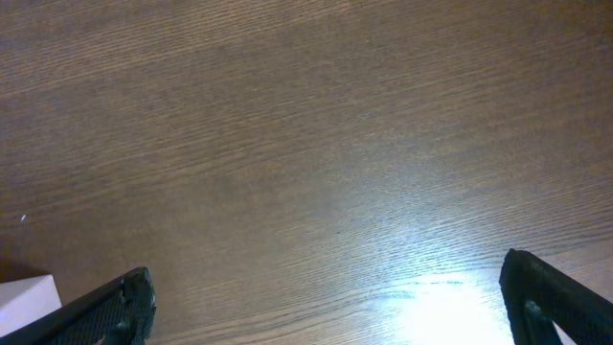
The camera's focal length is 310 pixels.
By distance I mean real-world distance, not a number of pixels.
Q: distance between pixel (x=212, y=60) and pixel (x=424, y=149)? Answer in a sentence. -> It comes to 20.2 centimetres.
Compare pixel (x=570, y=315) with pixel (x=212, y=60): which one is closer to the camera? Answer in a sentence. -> Pixel (x=570, y=315) is in front.
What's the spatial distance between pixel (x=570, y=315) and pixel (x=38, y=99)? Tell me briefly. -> Looks like 34.3 centimetres.
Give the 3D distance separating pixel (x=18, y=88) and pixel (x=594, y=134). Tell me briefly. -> Estimated: 51.3 centimetres.
